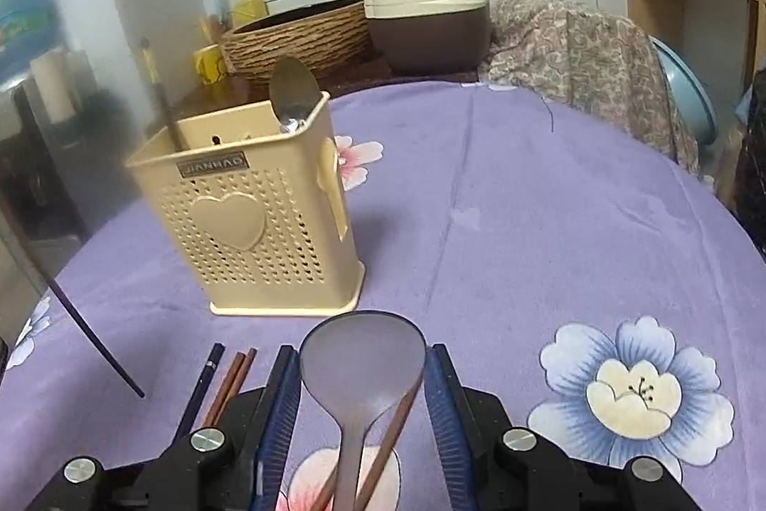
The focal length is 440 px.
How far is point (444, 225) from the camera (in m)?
0.394
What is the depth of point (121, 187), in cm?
108.9
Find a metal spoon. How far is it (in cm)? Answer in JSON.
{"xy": [296, 94], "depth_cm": 27.9}
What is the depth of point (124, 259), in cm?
46.6
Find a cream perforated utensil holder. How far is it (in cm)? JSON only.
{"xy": [252, 203], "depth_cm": 27.5}
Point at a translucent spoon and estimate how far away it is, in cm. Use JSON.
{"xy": [363, 360], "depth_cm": 12.6}
